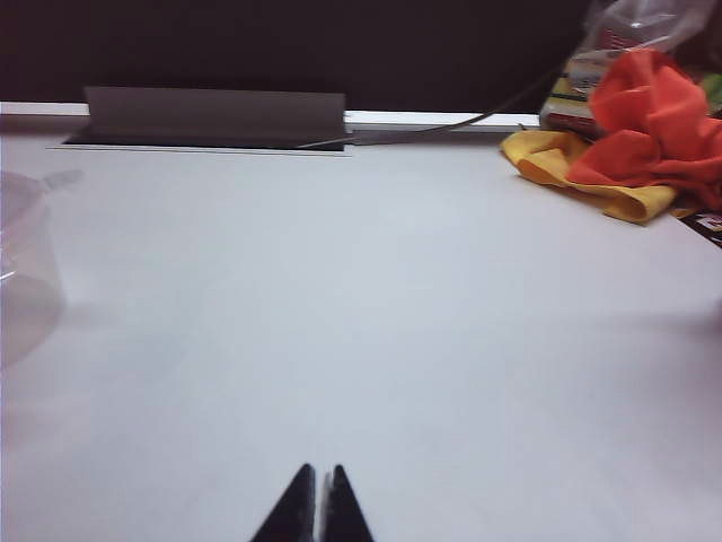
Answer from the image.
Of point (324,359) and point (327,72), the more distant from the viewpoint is point (327,72).
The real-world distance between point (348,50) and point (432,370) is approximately 21.6 inches.
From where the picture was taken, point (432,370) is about 13.0 inches away.
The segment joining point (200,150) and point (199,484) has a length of 20.9 inches.
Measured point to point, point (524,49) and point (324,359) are 23.8 inches apart.
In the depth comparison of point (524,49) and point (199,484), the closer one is point (199,484).
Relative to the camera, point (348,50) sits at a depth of 28.6 inches.
